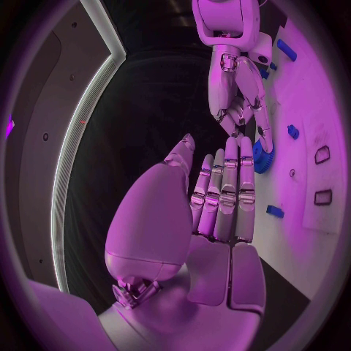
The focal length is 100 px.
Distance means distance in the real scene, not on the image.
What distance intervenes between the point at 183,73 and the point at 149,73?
0.36 metres

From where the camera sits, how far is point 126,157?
62.7 centimetres

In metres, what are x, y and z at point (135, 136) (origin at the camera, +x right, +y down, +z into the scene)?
(-0.293, -0.227, 0.646)

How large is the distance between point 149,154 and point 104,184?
403 millimetres

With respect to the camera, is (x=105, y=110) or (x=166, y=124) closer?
(x=166, y=124)

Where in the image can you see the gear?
[262,156]

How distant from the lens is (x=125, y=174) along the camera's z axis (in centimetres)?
60.6

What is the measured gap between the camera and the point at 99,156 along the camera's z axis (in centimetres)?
68.3

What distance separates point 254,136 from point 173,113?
21.17 inches

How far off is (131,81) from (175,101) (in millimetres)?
612

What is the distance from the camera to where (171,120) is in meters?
0.61

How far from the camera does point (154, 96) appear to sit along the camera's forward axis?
0.69 metres

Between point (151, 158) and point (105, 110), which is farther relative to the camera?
point (105, 110)

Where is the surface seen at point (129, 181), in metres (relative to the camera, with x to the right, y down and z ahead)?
(-0.301, 0.027, 0.591)

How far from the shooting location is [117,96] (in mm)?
798

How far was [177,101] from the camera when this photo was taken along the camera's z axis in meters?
0.64

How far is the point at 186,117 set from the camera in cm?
60.0
